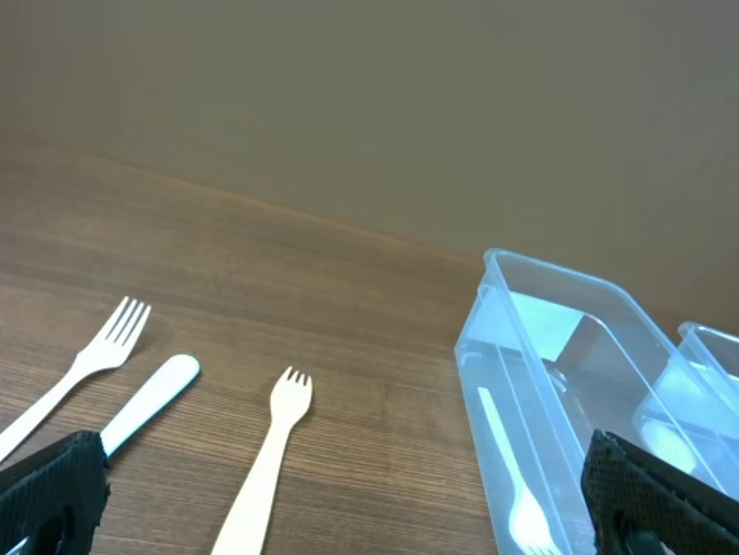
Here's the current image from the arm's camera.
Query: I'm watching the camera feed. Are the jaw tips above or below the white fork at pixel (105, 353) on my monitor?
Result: In the picture, the jaw tips are below the white fork at pixel (105, 353).
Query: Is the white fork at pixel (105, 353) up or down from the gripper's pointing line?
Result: Move the gripper down.
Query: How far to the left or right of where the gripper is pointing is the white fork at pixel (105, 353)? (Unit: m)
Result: Looks like 0.159 metres left.
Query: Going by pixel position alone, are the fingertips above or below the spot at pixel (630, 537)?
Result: The fingertips appear above the spot at pixel (630, 537) in the shot.
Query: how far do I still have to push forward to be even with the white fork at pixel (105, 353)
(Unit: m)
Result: About 0.203 metres along the axis.
